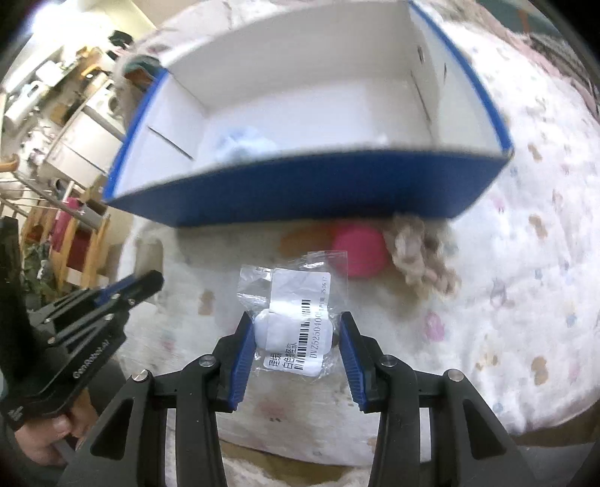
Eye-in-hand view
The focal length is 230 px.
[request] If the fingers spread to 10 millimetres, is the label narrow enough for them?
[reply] nope
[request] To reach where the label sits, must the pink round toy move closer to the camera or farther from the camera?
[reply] closer
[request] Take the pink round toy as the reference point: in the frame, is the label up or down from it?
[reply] down
